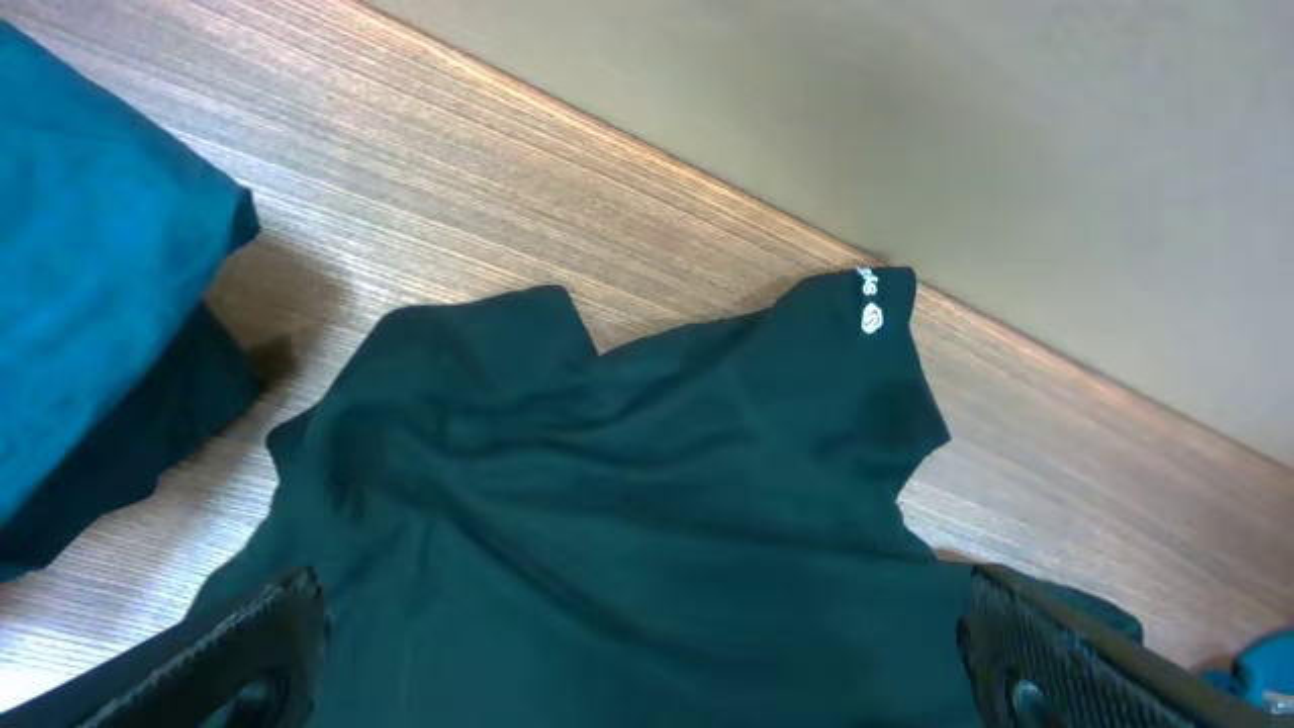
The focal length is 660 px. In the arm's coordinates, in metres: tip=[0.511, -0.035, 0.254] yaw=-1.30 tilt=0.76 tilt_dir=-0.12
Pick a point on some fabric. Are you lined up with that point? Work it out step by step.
Fabric: at (648, 547)
Spot straight below the gripper: (470, 540)
Offset right in the picture ≈ 0.097 m
Offset up in the picture ≈ -0.003 m
Picture right, in the arm's axes = (cos(yaw), sin(yaw)) = (cos(-1.30), sin(-1.30)) = (0.267, -0.964)
Picture up, in the arm's axes = (-sin(yaw), cos(yaw)) = (0.964, 0.267)
Move = offset right × picture right + offset up × picture up = 0.097 × (0.267, -0.964) + (-0.003) × (0.964, 0.267) = (0.023, -0.094) m
Target = tip + move = (0.511, -0.035) + (0.023, -0.094) = (0.534, -0.129) m
Length of the move = √(0.023² + (-0.094)²) = 0.097 m
Lined up (within 0.02 m)? 0.097 ≥ 0.02, so no
